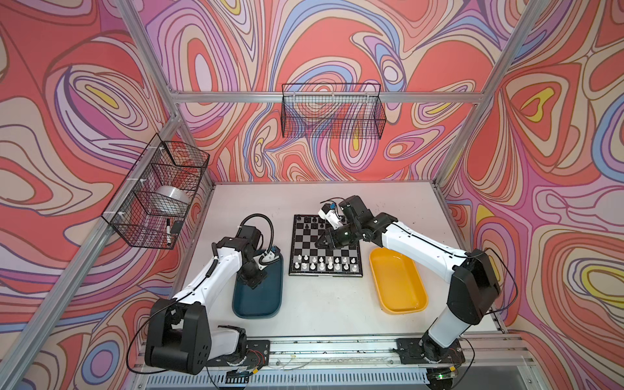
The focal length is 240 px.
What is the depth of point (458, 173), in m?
1.12
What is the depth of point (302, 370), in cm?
72.1
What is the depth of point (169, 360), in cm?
41.1
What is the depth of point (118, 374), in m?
0.67
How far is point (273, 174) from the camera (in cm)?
123.8
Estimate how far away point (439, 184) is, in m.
1.28
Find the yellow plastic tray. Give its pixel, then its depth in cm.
(400, 287), 89.7 cm
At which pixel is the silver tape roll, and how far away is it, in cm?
(168, 195), 74.5 cm
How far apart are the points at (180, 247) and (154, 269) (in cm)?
17.2
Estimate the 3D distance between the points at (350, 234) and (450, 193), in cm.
76.4
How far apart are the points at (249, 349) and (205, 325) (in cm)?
39.2
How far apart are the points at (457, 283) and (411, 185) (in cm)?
88.7
